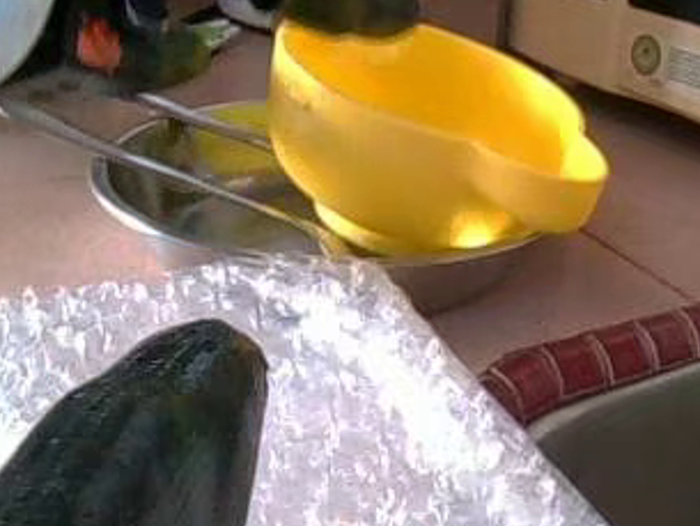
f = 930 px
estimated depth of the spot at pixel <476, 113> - 35.1 cm
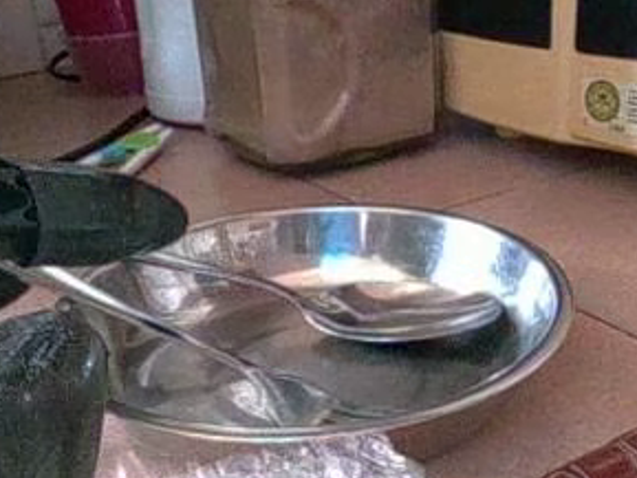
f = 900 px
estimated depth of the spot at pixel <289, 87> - 45.4 cm
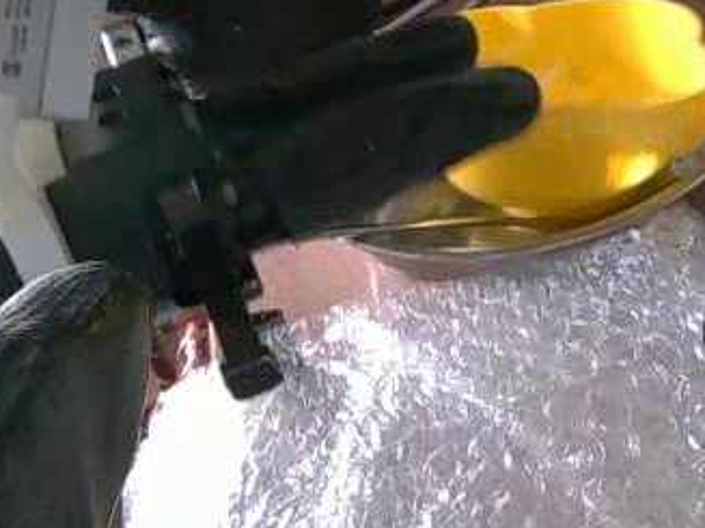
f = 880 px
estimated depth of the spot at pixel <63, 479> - 7.4 cm
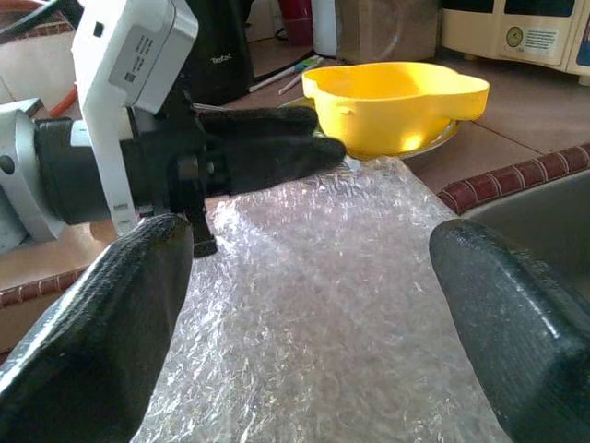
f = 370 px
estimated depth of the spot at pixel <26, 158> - 14.2 cm
